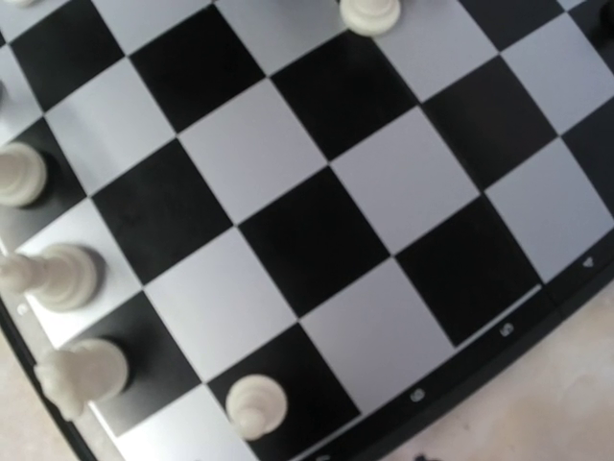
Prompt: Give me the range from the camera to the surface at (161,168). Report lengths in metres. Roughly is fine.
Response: About 0.14 m.

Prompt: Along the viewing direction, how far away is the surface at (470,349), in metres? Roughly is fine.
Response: About 0.13 m.

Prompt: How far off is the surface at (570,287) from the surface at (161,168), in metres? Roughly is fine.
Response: About 0.12 m.

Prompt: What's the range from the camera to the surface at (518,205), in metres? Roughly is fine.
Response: About 0.14 m.

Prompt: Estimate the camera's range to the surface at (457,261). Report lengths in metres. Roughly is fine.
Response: About 0.13 m.

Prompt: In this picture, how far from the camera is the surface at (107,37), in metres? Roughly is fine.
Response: About 0.14 m.

